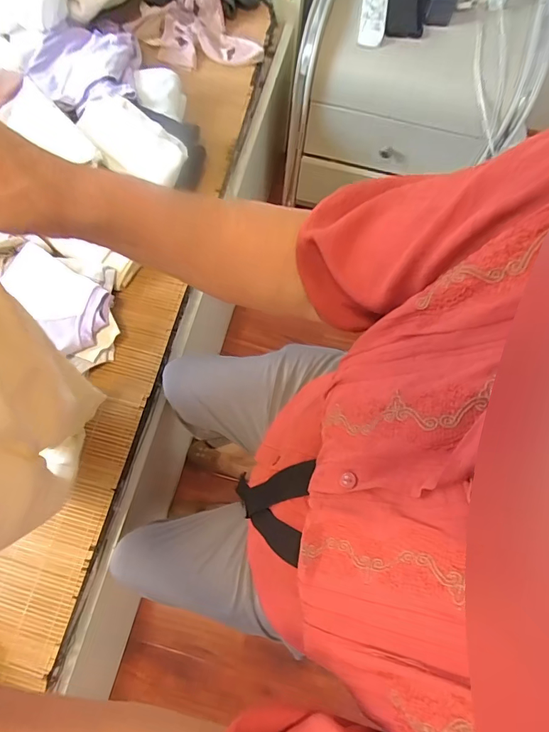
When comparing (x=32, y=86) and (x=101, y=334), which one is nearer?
(x=101, y=334)

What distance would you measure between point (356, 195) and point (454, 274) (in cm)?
12.4

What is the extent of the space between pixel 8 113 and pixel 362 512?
94.7cm

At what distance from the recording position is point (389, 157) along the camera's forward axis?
1138 mm

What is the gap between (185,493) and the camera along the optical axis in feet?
3.301

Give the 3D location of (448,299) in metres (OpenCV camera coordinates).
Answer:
(0.107, -0.036, 0.280)

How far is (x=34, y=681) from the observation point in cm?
51.4

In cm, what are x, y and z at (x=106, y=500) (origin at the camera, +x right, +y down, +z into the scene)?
(-28.3, 23.2, 63.3)

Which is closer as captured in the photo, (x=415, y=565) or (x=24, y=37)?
(x=415, y=565)

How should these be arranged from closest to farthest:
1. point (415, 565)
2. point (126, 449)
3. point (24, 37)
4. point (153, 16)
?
point (415, 565) → point (126, 449) → point (24, 37) → point (153, 16)

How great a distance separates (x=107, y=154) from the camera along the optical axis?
2.754 ft

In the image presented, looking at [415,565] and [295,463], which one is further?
[295,463]

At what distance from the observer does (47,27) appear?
3.068ft

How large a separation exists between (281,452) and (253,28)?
3.483ft

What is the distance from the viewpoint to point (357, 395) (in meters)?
0.312

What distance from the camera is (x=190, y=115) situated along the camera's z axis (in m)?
0.950

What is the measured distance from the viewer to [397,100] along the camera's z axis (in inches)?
40.90

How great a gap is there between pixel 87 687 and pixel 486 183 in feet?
3.834

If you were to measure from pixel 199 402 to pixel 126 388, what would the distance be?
0.498 ft

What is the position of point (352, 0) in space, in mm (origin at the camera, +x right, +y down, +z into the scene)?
(152, -739, 1037)

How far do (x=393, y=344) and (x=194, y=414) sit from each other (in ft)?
1.449

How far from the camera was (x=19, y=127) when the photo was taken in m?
0.800

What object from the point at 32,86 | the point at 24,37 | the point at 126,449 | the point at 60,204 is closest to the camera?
the point at 60,204
